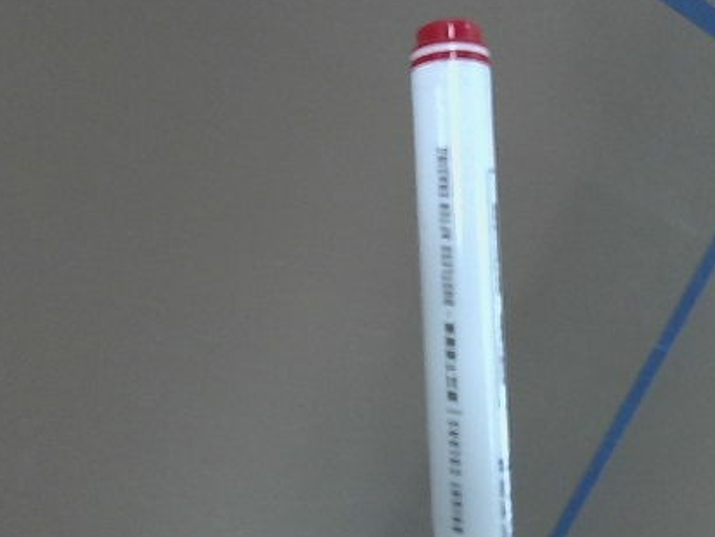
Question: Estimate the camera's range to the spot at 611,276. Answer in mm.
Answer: Somewhere near 347 mm.

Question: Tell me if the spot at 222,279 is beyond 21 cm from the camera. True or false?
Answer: true

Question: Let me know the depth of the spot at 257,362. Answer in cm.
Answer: I'd say 31.0 cm.

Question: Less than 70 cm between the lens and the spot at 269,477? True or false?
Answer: true

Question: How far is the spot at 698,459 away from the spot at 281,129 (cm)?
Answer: Best guess: 28.0 cm.

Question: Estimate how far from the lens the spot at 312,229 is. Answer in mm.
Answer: Depth: 297 mm.

